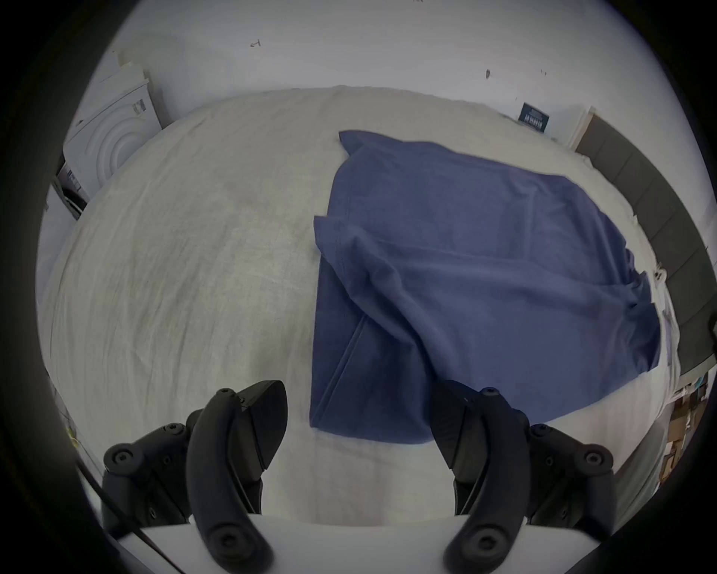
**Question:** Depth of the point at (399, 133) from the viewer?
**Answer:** 27.7cm

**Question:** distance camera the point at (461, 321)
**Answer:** 15.2cm

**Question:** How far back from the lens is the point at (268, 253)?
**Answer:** 16.3cm

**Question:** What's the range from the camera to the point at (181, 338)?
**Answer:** 12.6cm

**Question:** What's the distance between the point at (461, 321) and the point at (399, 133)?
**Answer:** 30.2cm

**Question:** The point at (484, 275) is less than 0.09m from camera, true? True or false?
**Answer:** False

